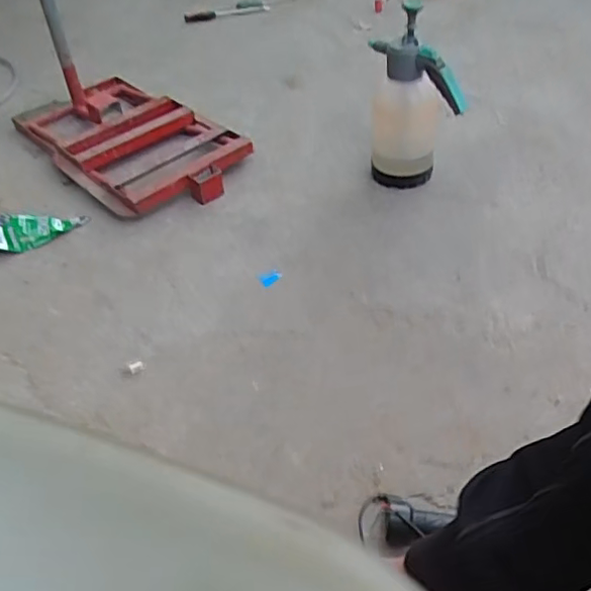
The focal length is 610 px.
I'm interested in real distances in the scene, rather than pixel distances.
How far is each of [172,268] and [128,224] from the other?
0.167 m

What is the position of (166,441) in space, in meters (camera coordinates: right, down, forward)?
(-0.178, 0.202, 0.843)

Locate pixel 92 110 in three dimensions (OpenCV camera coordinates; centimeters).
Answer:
(-47.5, -43.3, 145.2)

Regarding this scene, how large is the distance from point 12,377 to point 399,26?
1559mm

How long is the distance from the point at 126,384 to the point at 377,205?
62.1 cm

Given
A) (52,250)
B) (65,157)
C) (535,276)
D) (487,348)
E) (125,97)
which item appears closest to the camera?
(487,348)

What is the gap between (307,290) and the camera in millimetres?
1052

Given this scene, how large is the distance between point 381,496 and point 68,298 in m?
0.647

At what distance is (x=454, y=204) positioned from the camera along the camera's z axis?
1.196m

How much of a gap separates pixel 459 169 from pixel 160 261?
63.8cm

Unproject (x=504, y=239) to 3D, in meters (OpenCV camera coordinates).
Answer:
(0.381, -0.101, 1.097)

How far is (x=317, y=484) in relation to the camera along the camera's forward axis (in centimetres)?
78.2

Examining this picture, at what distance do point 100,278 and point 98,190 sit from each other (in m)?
0.251

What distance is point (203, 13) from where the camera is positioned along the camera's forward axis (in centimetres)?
196.5

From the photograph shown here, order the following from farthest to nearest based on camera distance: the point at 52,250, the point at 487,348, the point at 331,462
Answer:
the point at 52,250 > the point at 487,348 > the point at 331,462

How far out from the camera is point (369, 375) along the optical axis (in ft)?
2.968

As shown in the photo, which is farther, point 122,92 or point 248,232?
point 122,92

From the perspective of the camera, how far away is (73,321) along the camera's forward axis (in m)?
1.034

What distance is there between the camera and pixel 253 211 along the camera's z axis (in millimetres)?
1265

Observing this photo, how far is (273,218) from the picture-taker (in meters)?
1.247

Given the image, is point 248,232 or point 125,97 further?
point 125,97

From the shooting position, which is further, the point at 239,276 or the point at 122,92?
the point at 122,92

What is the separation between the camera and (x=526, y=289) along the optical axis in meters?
1.007
